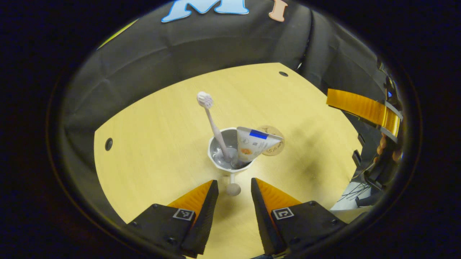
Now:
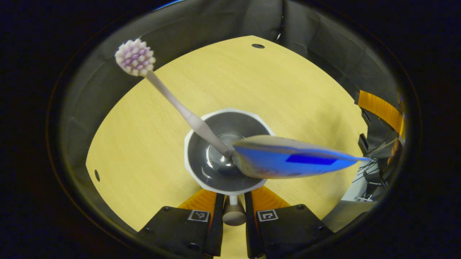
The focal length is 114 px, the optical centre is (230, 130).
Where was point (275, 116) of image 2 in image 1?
[286, 128]
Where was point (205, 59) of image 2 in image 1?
[241, 77]
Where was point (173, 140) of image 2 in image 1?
[205, 129]
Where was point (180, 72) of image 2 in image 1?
[220, 82]
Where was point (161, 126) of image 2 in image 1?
[197, 117]
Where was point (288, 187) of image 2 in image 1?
[289, 184]
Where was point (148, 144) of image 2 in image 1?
[180, 128]
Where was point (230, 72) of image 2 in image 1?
[259, 91]
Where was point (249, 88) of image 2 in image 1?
[271, 106]
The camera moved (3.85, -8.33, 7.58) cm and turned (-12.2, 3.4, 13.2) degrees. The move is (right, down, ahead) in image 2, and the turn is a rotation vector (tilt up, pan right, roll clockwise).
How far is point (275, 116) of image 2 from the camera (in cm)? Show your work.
Match in image 1: (286, 128)
Lens distortion: too large to triangulate
Estimated depth ≈ 27.6 cm
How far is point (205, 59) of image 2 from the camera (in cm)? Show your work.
Match in image 1: (241, 77)
Lens distortion: too large to triangulate
Estimated depth ≈ 33.6 cm
